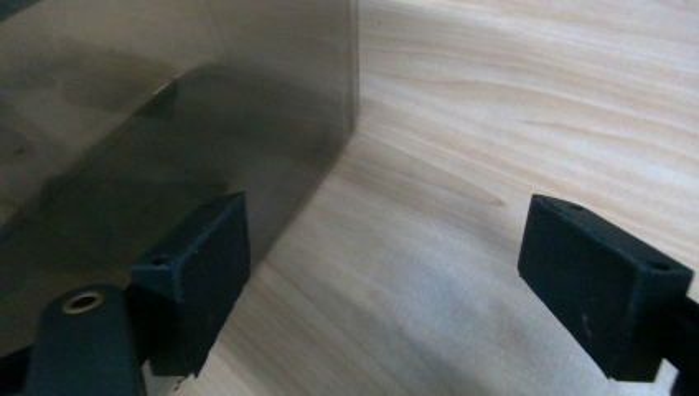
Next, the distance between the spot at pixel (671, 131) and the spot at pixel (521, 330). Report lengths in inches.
4 in.
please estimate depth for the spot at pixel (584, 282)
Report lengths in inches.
3 in.
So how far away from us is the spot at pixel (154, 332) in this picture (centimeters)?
6 cm.
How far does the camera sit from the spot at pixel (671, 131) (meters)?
0.15 m.
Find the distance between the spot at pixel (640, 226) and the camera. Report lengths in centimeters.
13 cm.
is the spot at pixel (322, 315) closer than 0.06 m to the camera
No.
